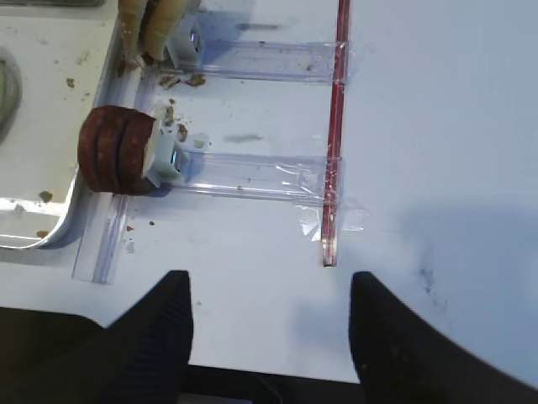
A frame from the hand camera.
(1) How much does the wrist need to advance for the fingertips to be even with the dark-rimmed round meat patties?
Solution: 6.3 inches.
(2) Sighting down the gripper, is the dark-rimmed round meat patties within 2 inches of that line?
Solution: No.
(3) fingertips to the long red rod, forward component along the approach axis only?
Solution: 9.0 inches.
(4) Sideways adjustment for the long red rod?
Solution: 2.1 inches right.
